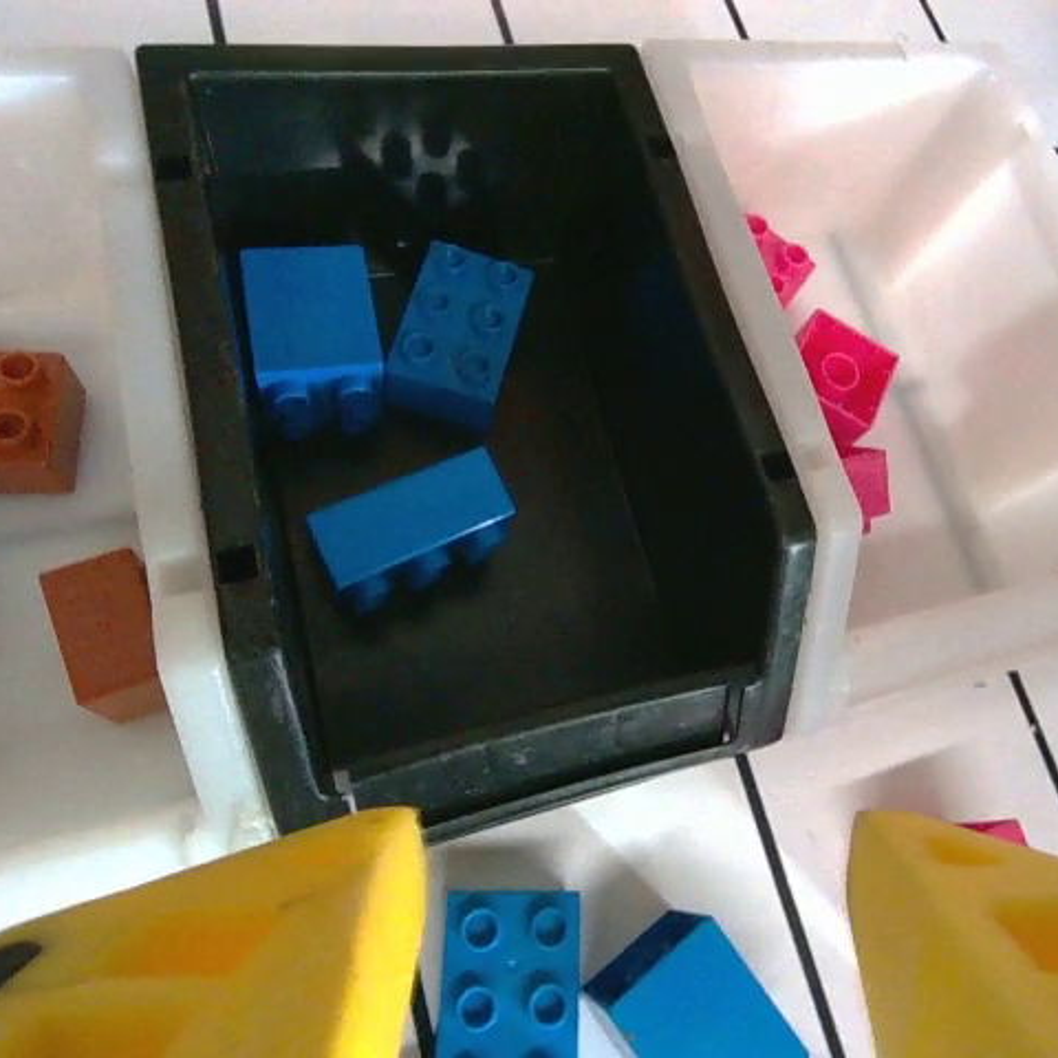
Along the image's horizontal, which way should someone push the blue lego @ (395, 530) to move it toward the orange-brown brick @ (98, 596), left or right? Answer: left
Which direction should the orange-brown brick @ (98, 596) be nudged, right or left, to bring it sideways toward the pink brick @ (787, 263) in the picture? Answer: right
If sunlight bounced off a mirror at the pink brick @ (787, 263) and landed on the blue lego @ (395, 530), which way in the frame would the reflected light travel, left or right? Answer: left
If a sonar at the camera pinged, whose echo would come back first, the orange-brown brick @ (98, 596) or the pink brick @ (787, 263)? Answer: the orange-brown brick
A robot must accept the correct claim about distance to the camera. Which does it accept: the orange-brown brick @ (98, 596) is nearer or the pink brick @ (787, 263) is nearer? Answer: the orange-brown brick is nearer
